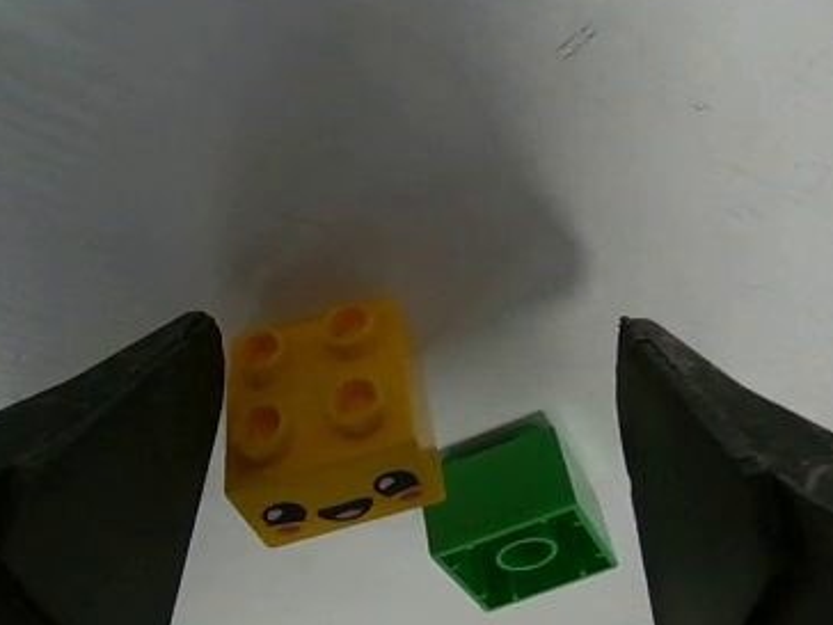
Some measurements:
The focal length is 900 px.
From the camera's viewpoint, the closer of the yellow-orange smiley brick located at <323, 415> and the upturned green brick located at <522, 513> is the yellow-orange smiley brick.
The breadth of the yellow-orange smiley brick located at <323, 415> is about 1.2 inches.
